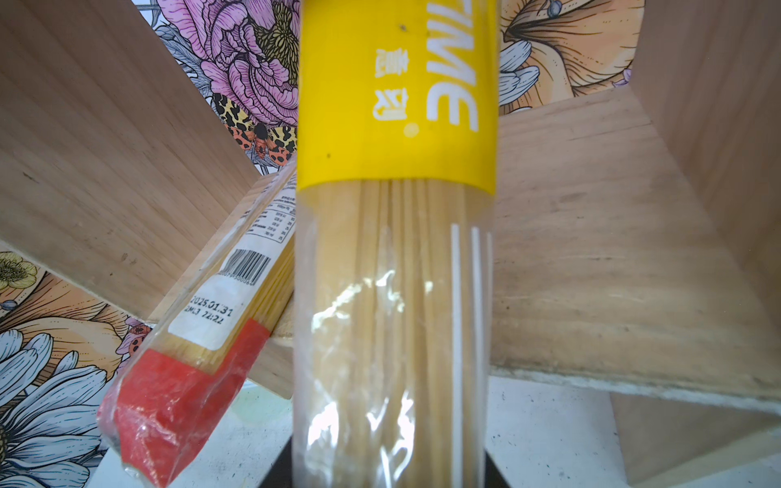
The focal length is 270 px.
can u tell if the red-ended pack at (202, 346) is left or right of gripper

Going by the photo, left.

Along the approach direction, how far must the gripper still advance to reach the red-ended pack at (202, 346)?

4.9 centimetres along the approach axis.

